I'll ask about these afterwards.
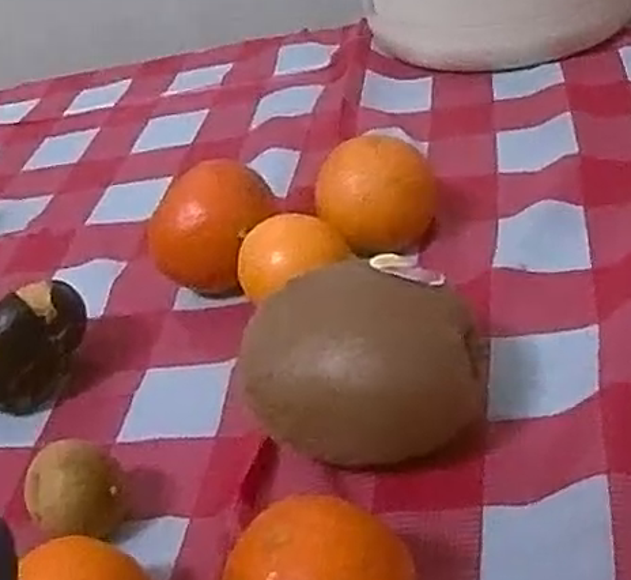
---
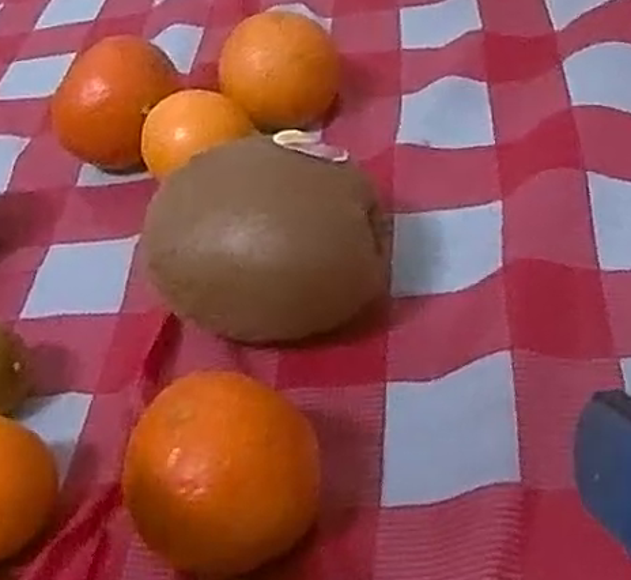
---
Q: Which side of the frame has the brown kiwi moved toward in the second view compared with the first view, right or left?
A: left
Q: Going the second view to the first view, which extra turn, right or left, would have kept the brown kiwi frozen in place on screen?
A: right
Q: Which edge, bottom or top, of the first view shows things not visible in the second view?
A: top
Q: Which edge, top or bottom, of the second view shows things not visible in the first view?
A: bottom
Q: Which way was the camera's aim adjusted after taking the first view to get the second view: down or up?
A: down
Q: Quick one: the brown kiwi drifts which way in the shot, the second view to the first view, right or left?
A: right
